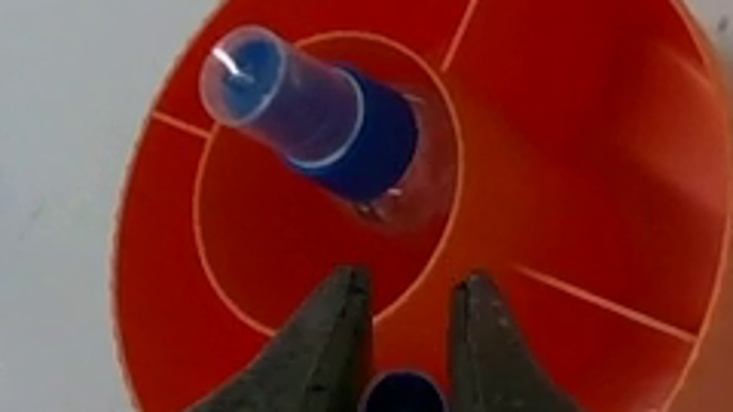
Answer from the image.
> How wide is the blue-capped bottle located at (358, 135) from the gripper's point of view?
approx. 2.1 centimeters
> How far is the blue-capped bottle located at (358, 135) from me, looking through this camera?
approx. 21.3 centimeters
